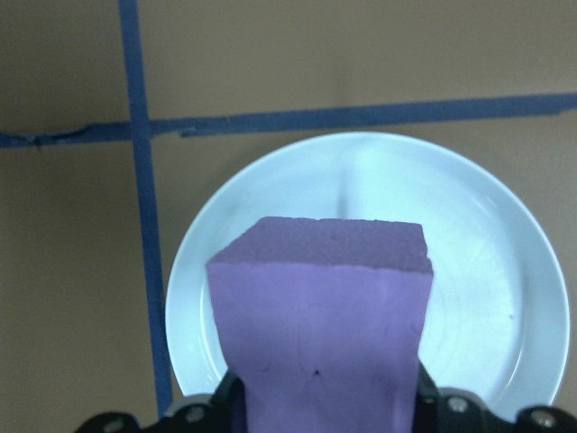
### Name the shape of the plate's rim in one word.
Round

### Let me know the depth of the brown paper table at <72, 271>.
about 234 millimeters

### Which of the two, the purple foam block at <325, 316> or the round light blue plastic plate at <488, 271>, is further from the camera?
the round light blue plastic plate

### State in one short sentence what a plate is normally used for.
It is used for holding and serving food.

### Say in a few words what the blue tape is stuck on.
The brown surface

### Tell me the distance from the viewpoint to the surface at <45, 294>.
about 238 millimeters

